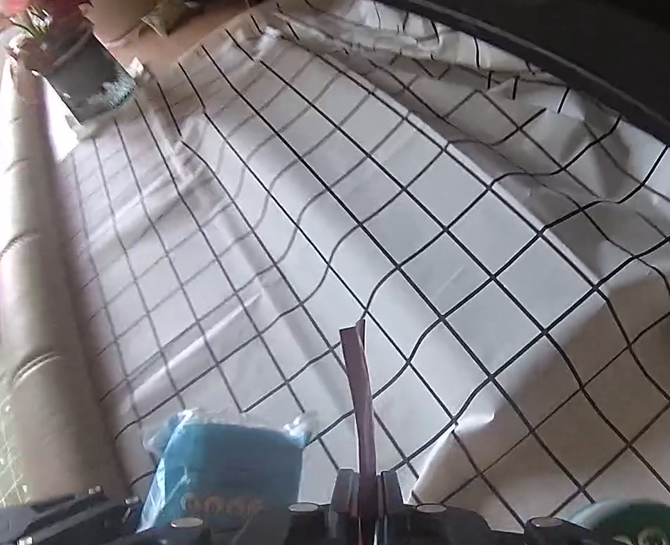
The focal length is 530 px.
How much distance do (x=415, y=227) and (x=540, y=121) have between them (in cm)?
13.7

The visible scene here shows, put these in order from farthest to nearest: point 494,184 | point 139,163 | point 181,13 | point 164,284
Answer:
point 181,13 → point 139,163 → point 164,284 → point 494,184

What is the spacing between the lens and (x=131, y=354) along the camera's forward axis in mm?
432

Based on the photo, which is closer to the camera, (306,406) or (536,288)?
(536,288)

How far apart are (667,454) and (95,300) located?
500mm

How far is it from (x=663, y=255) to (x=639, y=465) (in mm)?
131

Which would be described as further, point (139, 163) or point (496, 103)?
point (139, 163)

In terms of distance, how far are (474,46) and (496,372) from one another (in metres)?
0.268

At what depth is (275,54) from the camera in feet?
1.705

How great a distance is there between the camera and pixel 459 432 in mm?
290

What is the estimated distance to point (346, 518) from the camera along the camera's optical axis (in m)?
0.089

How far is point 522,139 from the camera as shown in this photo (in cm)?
37.6

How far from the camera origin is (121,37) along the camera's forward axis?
0.844 m

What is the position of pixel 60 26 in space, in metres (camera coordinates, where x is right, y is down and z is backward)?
(-0.370, -0.347, -0.597)

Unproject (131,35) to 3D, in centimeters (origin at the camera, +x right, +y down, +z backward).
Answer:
(-36.6, -43.9, -84.4)

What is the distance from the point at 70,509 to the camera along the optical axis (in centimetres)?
22.7

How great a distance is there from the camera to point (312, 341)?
37.8cm

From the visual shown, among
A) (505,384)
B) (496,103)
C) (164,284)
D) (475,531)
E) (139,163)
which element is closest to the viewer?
(475,531)

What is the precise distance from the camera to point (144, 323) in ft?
1.462

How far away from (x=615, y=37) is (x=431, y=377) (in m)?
0.236

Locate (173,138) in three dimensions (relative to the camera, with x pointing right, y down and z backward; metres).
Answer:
(-0.184, -0.157, -0.577)

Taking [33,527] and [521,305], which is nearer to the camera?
[33,527]

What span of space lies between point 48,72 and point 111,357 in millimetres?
446
